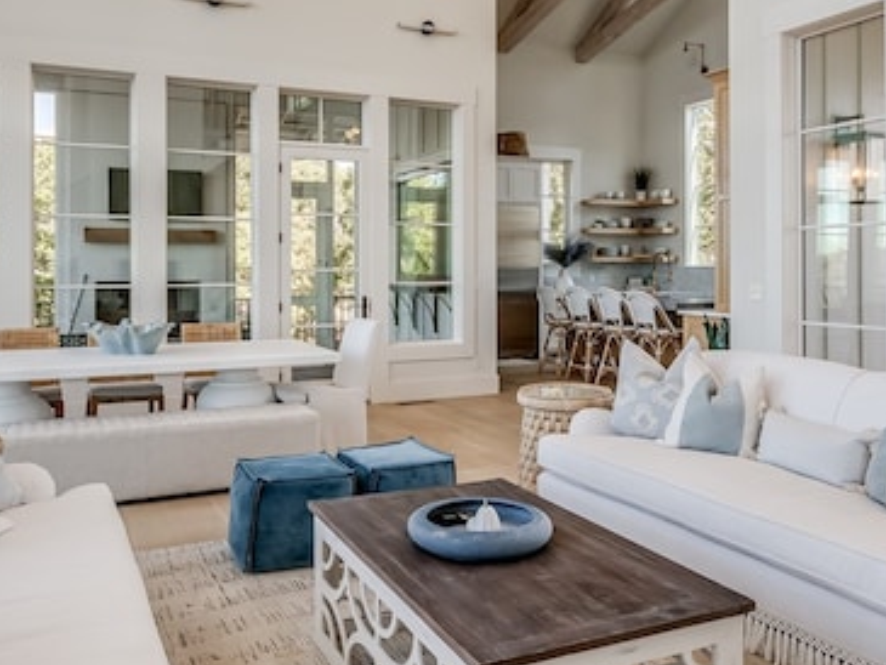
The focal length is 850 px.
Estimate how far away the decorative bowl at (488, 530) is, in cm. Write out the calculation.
Endpoints: (406, 530), (553, 530)
Real span: about 38.0 cm
Span in the image = 553 - 406 = 147 px
Depth = focal length * real span / span in the image = 850 * 38.0 / 147 = 219.7 cm
